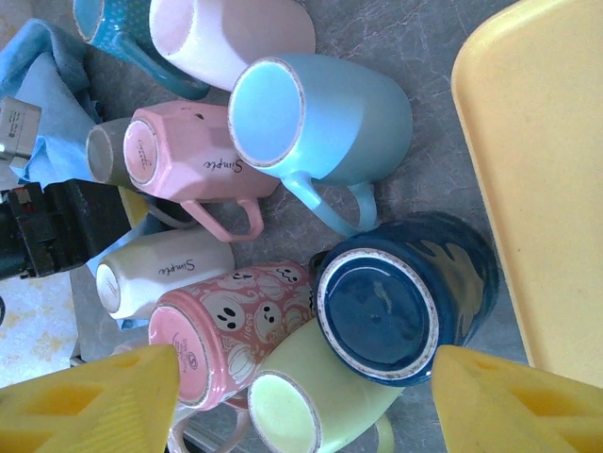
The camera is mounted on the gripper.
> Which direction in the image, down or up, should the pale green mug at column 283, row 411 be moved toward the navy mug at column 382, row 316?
up
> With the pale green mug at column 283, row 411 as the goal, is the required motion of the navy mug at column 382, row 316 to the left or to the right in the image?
left
